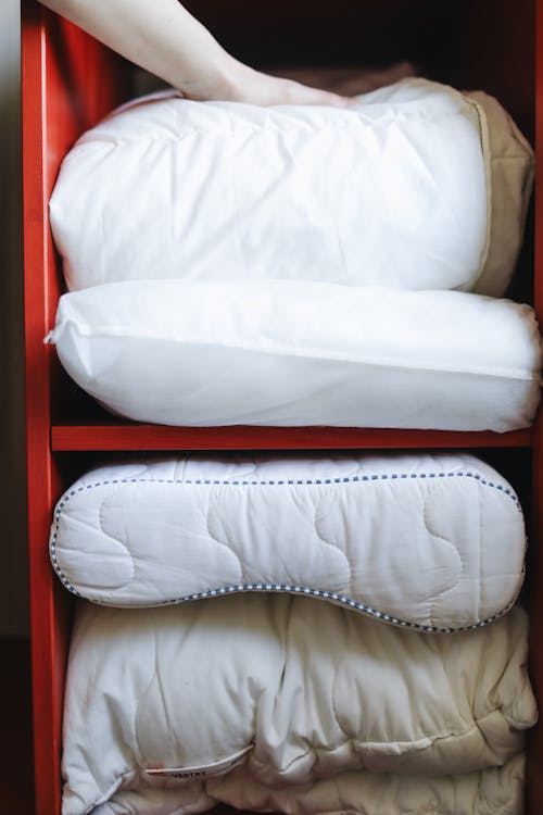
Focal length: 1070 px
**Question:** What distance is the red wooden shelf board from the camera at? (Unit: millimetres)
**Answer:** 932

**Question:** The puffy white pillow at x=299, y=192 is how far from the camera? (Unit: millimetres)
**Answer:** 934

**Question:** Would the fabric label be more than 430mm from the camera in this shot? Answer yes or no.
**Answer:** yes

